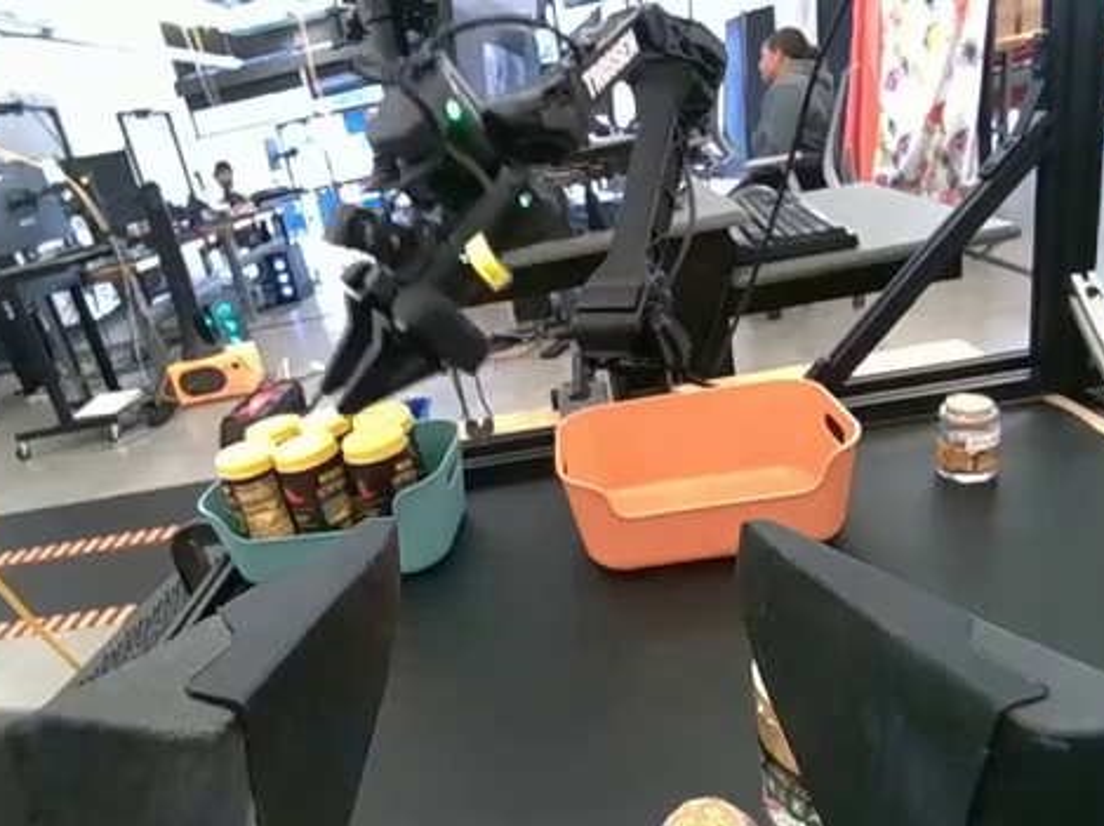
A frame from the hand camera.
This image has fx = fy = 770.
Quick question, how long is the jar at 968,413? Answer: Around 0.067 m long.
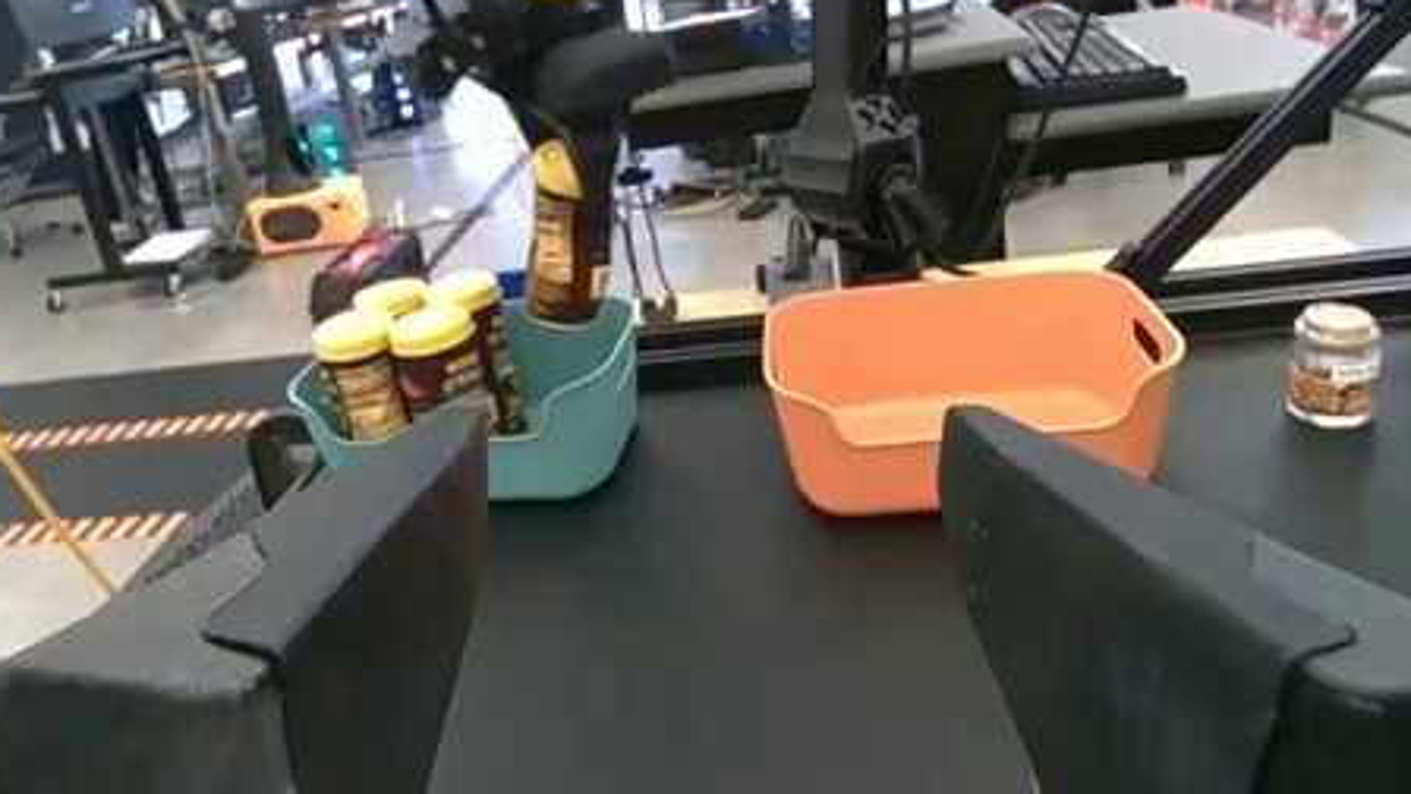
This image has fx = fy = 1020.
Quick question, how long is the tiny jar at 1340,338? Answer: Around 0.069 m long.
